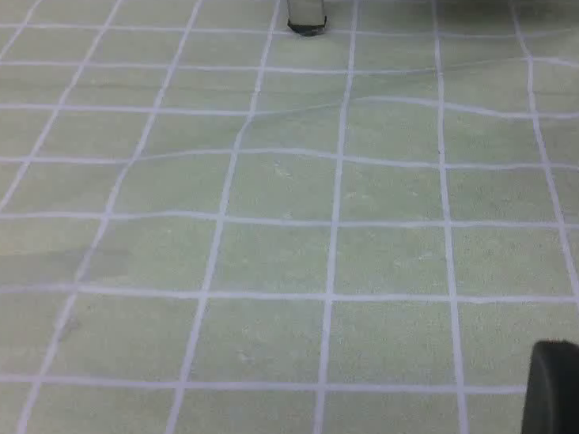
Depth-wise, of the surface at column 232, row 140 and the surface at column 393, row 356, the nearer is the surface at column 393, row 356.
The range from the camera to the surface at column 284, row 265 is 29 centimetres.
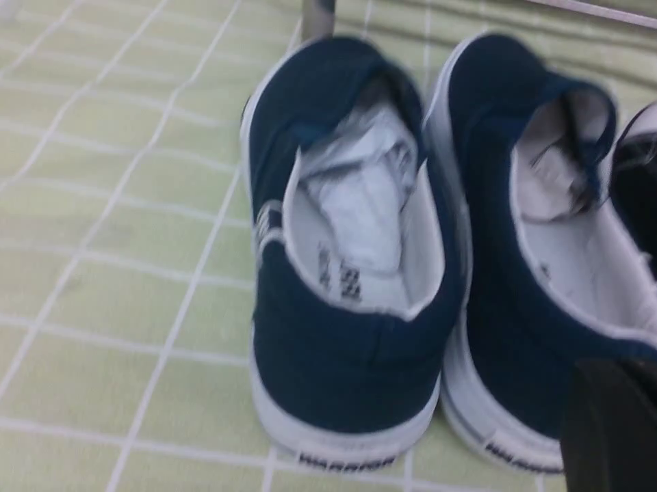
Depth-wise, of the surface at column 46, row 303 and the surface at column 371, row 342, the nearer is the surface at column 371, row 342.
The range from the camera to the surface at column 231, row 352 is 25 centimetres.
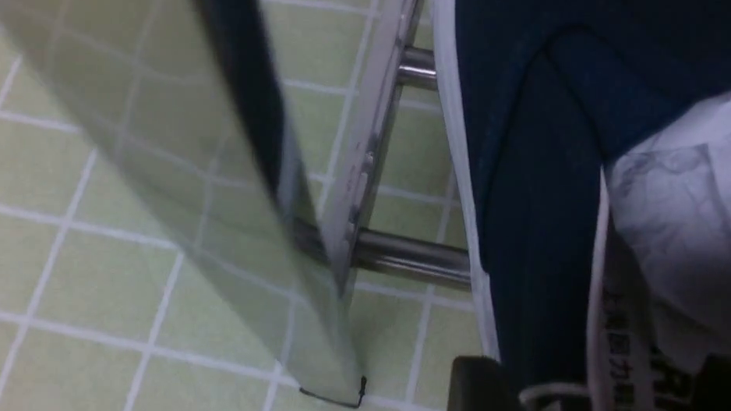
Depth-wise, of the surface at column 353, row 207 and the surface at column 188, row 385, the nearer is the surface at column 353, row 207.
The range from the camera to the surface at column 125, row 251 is 27 centimetres.
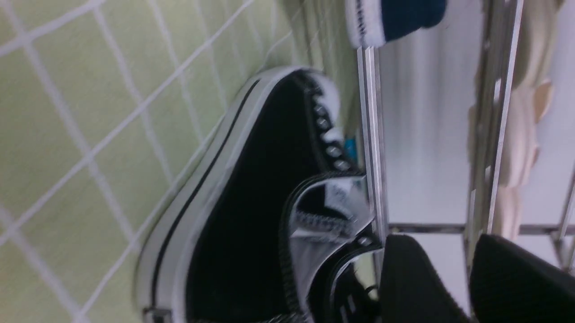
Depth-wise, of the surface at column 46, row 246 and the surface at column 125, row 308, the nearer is the surface at column 46, row 246.
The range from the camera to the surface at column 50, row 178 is 15 centimetres.
